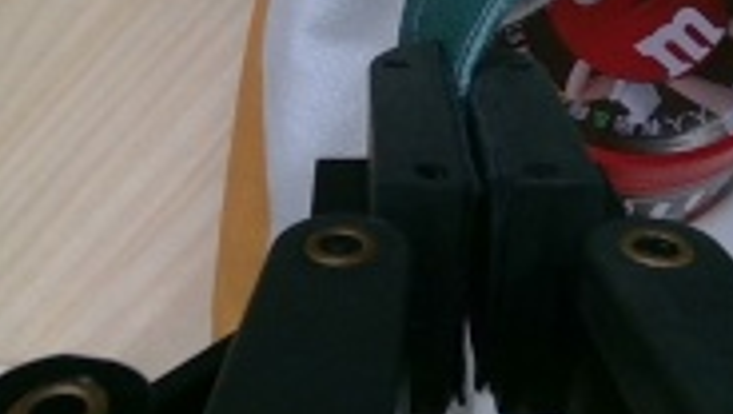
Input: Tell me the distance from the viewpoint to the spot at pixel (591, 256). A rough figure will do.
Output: 74 mm
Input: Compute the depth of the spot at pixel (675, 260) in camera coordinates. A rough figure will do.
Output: 74 mm
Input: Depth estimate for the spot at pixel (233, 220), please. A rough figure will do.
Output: 239 mm
